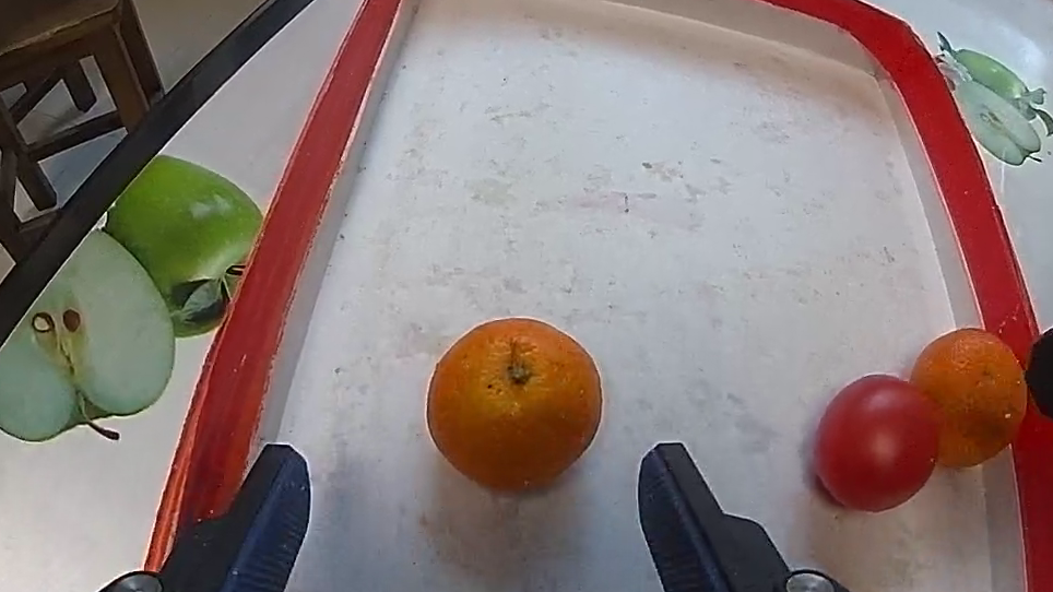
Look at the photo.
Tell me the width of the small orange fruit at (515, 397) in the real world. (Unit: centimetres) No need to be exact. 3
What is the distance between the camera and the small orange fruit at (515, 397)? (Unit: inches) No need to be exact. 5
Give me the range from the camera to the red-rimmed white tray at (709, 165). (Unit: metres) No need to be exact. 0.20
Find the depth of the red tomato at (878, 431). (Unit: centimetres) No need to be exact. 13
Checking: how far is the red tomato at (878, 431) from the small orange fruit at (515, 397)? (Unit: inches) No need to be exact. 3
